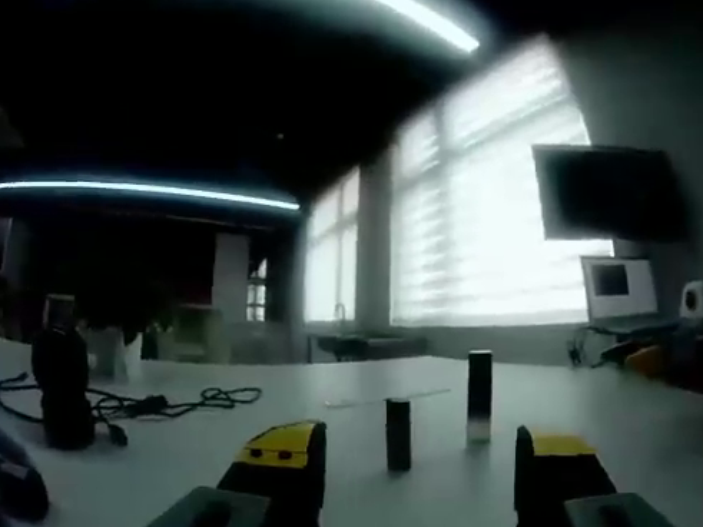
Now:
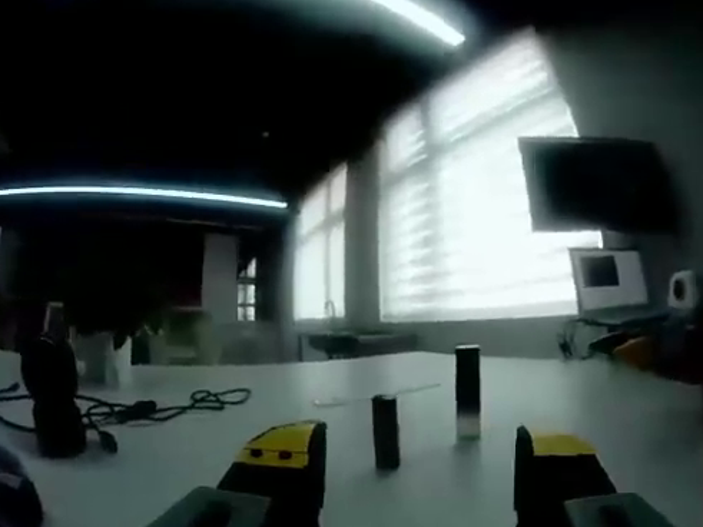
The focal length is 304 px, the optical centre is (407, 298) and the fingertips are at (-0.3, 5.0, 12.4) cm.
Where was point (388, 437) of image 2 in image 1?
[401, 440]
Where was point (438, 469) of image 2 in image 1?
[449, 472]
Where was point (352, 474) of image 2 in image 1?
[360, 475]
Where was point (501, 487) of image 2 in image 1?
[510, 490]
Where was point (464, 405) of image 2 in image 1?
[475, 410]
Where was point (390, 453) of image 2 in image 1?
[402, 455]
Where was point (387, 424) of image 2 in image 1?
[400, 426]
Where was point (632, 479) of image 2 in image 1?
[635, 482]
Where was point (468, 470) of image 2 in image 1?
[478, 473]
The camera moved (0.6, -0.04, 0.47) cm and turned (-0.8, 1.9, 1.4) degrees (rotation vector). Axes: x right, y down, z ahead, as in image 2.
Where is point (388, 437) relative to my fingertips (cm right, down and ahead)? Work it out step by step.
Match in image 1: (401, 440)
Lens distortion: small
Without the rotation = (401, 440) rotated by (0.8, -1.9, -1.4) degrees = (394, 435)
Disparity in x = 394 - 388 = 6 px, too small to triangulate
Depth by eye ≈ 29.1 cm
Right of the camera ≈ -1.9 cm
Down from the camera ≈ 14.4 cm
From the fingertips = (right, down, depth) - fingertips = (-1.9, 14.4, 29.1) - (-0.3, 5.0, 12.4) = (-1.6, 9.4, 16.7) cm
Between the fingers? no
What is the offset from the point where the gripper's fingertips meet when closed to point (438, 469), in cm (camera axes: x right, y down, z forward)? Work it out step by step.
Match in image 1: (449, 472)
Lens distortion: too large to triangulate
Depth by eye ≈ 29.4 cm
Right of the camera ≈ 3.5 cm
Down from the camera ≈ 18.7 cm
From the fingertips = (right, down, depth) - fingertips = (3.5, 18.7, 29.4) - (-0.3, 5.0, 12.4) = (3.8, 13.7, 17.0) cm
Between the fingers? no
